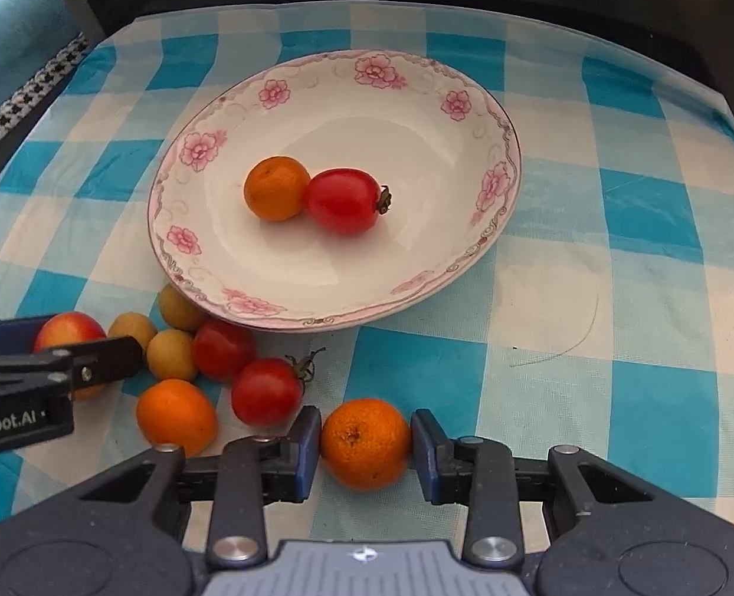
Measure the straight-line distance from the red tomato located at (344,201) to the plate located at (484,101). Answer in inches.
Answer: Somewhere around 3.7 inches.
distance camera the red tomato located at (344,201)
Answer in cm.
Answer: It's about 19.0 centimeters away.
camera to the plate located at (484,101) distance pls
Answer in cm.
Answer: Roughly 20.5 centimeters.
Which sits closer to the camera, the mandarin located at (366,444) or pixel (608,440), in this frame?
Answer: That would be the mandarin located at (366,444).
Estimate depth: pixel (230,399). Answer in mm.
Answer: 184 millimeters.
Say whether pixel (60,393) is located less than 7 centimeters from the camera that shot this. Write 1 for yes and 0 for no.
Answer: 0
